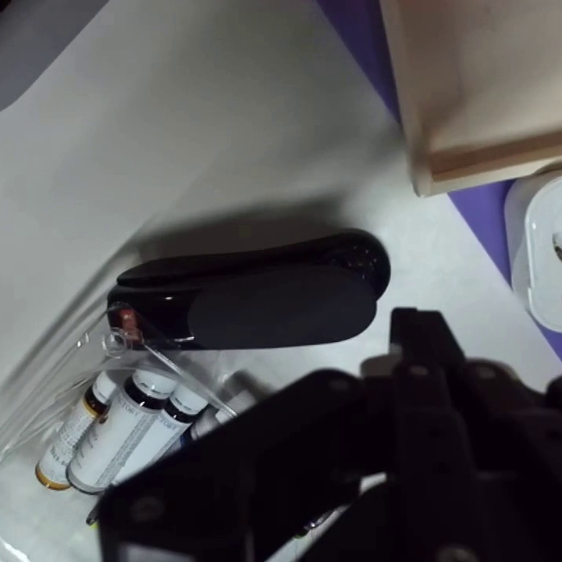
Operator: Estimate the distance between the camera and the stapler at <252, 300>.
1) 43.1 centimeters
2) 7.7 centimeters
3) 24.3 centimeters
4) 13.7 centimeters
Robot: 3) 24.3 centimeters
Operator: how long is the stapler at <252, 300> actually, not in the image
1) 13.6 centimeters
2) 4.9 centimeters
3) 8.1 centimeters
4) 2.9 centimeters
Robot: 1) 13.6 centimeters
